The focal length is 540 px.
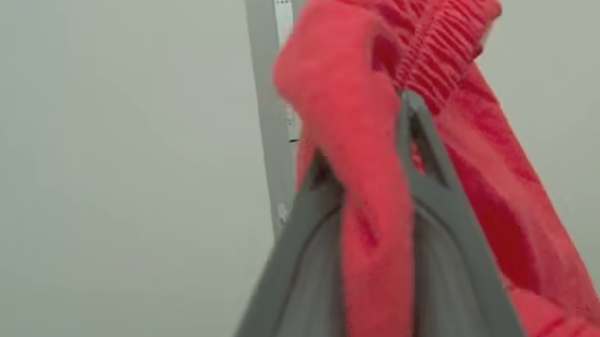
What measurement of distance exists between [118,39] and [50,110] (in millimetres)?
103

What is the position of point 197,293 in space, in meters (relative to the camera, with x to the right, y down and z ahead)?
(-0.121, 0.149, 0.695)

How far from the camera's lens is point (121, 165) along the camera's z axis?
622 millimetres

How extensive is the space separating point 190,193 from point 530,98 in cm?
45.1

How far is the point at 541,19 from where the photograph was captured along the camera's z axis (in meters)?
0.645

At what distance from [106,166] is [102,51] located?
12.8 centimetres

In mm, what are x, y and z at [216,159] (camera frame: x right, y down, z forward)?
(-95, -12, 641)

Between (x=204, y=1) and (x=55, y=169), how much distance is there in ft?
0.795

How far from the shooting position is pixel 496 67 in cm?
65.2

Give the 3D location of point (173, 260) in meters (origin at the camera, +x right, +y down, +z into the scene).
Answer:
(-0.147, 0.105, 0.674)

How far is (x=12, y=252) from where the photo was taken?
63.2 centimetres

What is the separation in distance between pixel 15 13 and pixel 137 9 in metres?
0.116

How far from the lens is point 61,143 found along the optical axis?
601 millimetres

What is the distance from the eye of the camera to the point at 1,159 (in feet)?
1.953

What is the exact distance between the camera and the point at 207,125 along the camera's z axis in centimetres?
62.4

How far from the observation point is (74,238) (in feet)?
2.101

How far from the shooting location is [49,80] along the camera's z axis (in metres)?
0.576
